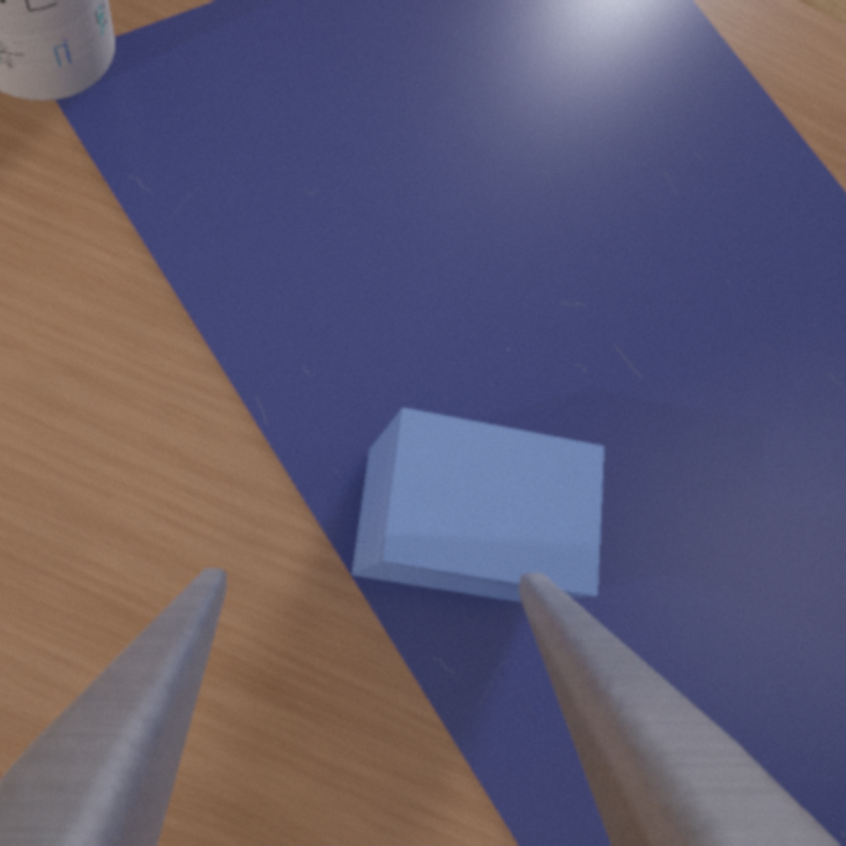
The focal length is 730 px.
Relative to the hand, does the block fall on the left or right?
right
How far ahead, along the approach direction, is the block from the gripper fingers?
4.1 cm
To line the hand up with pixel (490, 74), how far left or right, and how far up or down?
right by 5.5 cm; up by 13.1 cm
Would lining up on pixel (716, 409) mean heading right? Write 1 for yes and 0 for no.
1
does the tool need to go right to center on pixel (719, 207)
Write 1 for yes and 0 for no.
1
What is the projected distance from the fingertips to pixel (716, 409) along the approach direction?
12.4 cm
